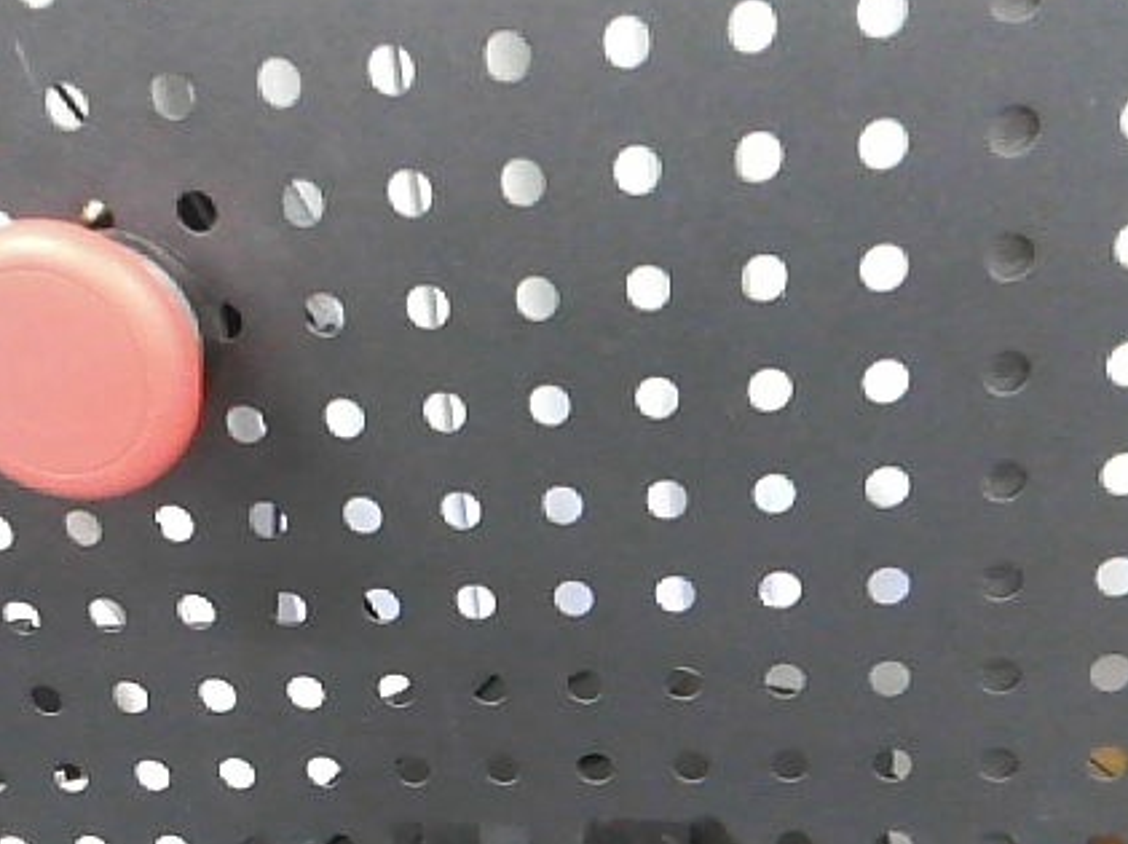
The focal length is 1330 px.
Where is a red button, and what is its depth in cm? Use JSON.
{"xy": [62, 346], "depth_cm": 18.8}
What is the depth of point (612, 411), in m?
0.197
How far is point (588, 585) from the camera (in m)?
0.209
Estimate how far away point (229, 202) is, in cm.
19.4
